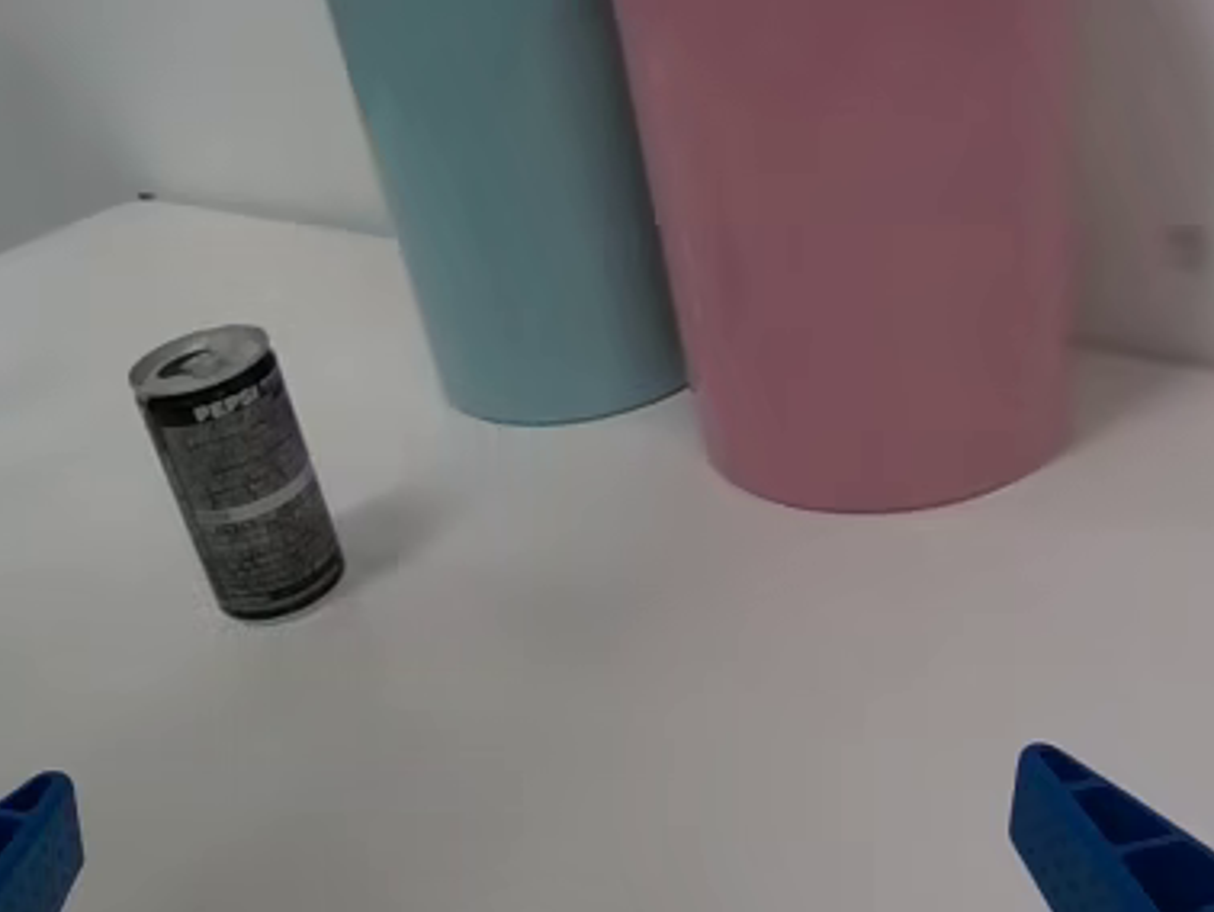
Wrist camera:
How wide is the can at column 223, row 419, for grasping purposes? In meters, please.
About 0.050 meters.
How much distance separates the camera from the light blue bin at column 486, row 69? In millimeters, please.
Its depth is about 497 millimeters.
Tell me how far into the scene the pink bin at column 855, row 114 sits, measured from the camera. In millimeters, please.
Depth: 391 millimeters.
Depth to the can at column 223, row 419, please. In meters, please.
Looks like 0.442 meters.
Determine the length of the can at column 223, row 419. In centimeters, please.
Around 11.0 centimeters, longest side.
